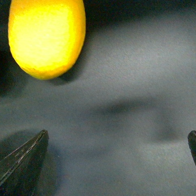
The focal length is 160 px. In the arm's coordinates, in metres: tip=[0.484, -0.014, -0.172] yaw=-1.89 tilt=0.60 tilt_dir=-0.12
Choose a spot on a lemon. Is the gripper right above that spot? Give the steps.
Lemon: at (47, 36)
Where the gripper would land: (119, 126)
Offset right in the picture: about -0.054 m
Offset up in the picture: about 0.071 m
Picture right, in the arm's axes = (cos(yaw), sin(yaw)) = (cos(-1.89), sin(-1.89)) = (-0.314, -0.949)
Picture up, in the arm's axes = (-sin(yaw), cos(yaw)) = (0.949, -0.314)
Move = offset right * picture right + offset up * picture up = -0.054 * (-0.314, -0.949) + 0.071 * (0.949, -0.314) = (0.084, 0.029) m
Goal = tip + move = (0.484, -0.014) + (0.084, 0.029) = (0.568, 0.015) m
Distance to move = sqrt(0.084^2 + 0.029^2) = 0.089 m
Lined up (within 0.02 m)? 0.089 >= 0.02, so no
